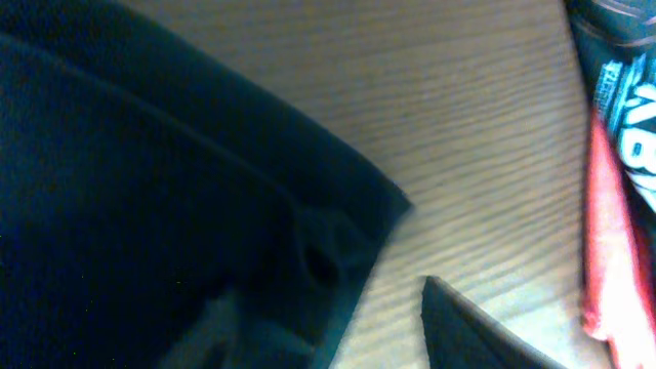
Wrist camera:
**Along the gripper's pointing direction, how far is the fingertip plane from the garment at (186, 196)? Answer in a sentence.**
Looking down the gripper's axis, the fingertips are behind the garment at (186, 196) by 16 mm.

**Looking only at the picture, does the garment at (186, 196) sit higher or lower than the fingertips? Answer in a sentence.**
In the picture, the garment at (186, 196) appears higher than the fingertips.

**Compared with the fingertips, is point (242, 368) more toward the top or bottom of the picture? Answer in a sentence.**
Point (242, 368) is closer to the bottom edge than the fingertips.

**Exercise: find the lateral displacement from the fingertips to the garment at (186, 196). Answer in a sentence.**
The lateral offset of the garment at (186, 196) from the gripper fingertips is 41 mm to the left.

